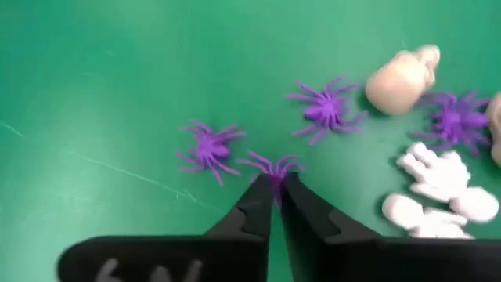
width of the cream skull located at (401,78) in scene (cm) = 1.6
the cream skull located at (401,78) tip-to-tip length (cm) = 3.2
